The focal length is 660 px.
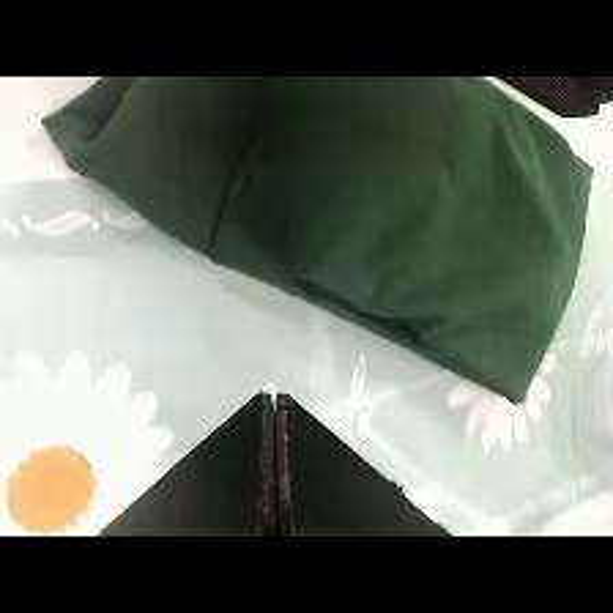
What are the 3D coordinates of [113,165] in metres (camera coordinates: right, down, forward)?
(-0.076, -0.067, 0.289)

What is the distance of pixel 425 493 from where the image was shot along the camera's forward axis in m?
0.417

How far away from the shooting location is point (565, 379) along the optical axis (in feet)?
1.623

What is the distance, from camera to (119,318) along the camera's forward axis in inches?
11.90

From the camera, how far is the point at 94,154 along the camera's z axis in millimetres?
287

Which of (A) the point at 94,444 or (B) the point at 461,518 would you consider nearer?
(A) the point at 94,444

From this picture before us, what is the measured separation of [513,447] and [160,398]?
27.1cm

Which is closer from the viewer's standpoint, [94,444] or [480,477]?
[94,444]

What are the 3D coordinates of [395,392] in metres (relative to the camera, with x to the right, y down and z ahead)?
(0.067, 0.046, 0.399)

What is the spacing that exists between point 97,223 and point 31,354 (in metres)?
0.065

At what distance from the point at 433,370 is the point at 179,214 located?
0.199 meters

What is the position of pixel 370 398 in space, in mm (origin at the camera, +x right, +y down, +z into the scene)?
(50, 48, 388)

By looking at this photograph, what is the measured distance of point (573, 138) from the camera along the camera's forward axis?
485mm

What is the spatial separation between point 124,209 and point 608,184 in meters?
0.396

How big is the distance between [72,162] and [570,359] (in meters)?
0.387

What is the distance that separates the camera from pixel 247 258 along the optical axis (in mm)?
319

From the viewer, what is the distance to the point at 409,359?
15.90 inches

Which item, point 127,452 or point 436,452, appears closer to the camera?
point 127,452

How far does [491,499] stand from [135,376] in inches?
10.80

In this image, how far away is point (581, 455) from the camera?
0.510m

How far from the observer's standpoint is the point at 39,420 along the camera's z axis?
28.3cm
